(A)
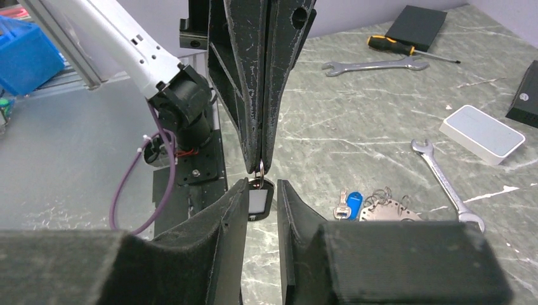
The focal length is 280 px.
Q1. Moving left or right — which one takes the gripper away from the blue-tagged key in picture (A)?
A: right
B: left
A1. B

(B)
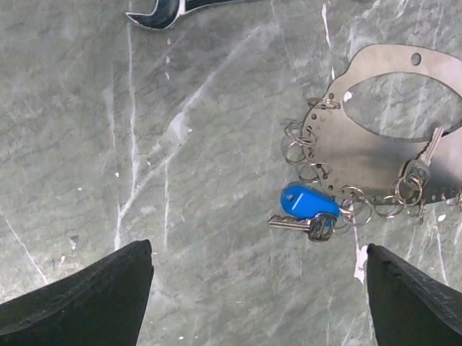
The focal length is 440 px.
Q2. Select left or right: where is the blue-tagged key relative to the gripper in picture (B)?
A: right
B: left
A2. A

